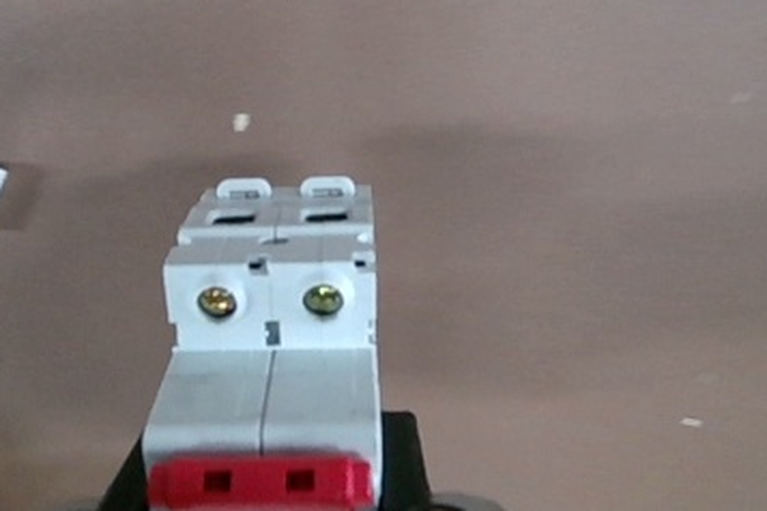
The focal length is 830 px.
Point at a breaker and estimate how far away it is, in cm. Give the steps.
Position in the image: (265, 424)
Endpoints: (148, 420), (378, 414)
Size in pixels = √((378 - 148)² + (420 - 414)²) = 230 px
True size ≈ 3.5 cm
Depth = focal length × true size / size in pixels = 830 × 3.5 / 230 = 12.6 cm
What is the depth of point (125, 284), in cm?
24.1
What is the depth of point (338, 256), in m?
0.143
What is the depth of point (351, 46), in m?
0.220
